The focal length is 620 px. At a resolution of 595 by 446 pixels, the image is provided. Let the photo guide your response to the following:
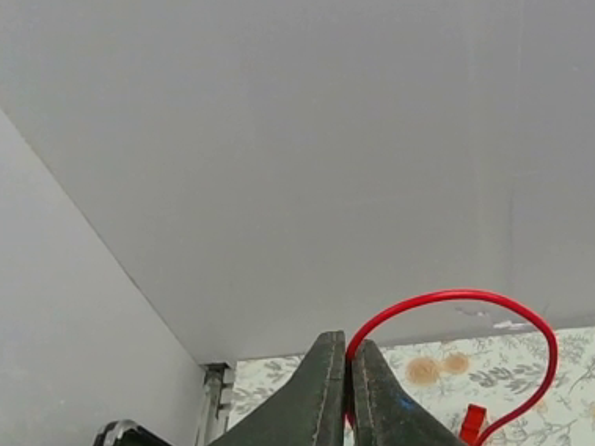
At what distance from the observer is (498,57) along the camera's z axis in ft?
1.579

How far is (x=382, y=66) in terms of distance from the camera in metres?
0.494

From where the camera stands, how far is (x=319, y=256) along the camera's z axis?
2.140 feet

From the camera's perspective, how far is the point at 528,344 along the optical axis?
69.3 centimetres

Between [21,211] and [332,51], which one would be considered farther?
[21,211]

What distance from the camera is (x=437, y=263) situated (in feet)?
2.134

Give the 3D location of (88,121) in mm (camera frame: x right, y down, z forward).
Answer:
(-174, -84, 543)

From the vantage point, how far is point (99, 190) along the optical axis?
1.966ft

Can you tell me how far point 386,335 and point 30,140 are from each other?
0.435m

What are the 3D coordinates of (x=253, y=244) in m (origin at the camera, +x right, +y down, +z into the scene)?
(-0.044, 0.023, 0.645)

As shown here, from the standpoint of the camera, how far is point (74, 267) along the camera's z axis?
58.8 centimetres

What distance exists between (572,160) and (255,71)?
292 mm

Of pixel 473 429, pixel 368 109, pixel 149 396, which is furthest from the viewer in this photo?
pixel 149 396

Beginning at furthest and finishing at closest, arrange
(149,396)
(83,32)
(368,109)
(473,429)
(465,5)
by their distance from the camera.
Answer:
(149,396) > (473,429) > (368,109) > (83,32) > (465,5)

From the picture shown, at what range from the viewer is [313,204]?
602 millimetres

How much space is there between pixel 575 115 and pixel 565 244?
0.526 ft

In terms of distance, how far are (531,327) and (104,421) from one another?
482mm

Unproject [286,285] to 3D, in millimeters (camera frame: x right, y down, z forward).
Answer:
(-11, 70, 688)

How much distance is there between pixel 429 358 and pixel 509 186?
25.1cm

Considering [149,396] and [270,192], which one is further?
[149,396]

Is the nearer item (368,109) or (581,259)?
(368,109)

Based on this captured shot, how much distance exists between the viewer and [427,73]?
0.494 m

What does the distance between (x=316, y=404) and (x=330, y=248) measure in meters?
0.548
